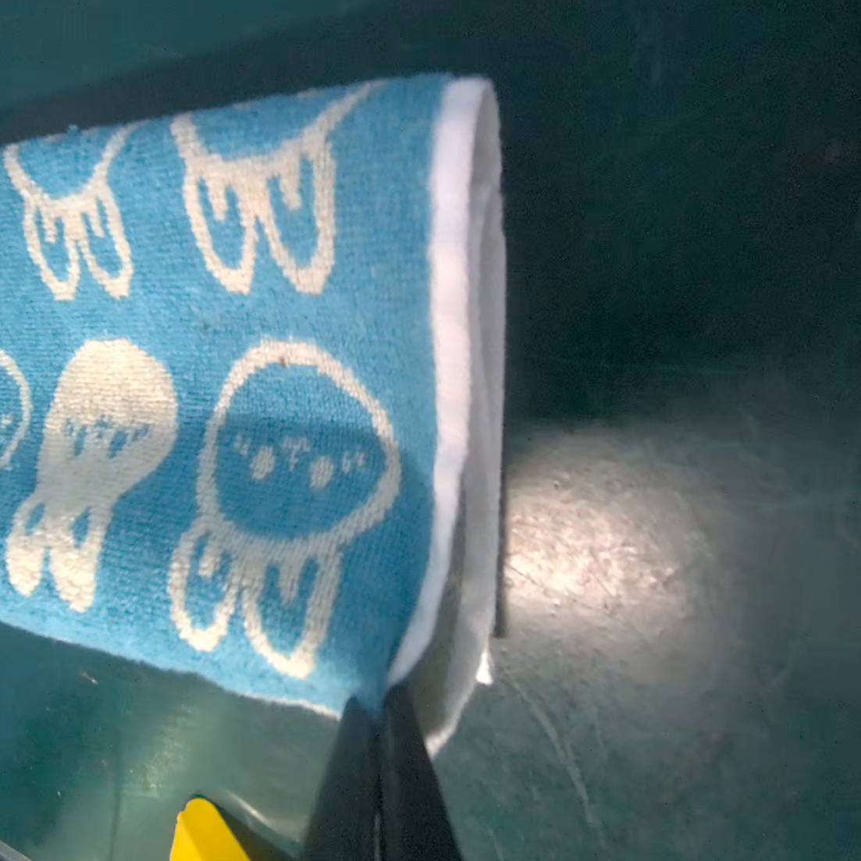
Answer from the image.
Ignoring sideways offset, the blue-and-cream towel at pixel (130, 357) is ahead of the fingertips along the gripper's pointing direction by sixty-one millimetres.
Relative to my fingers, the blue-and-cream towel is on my left.
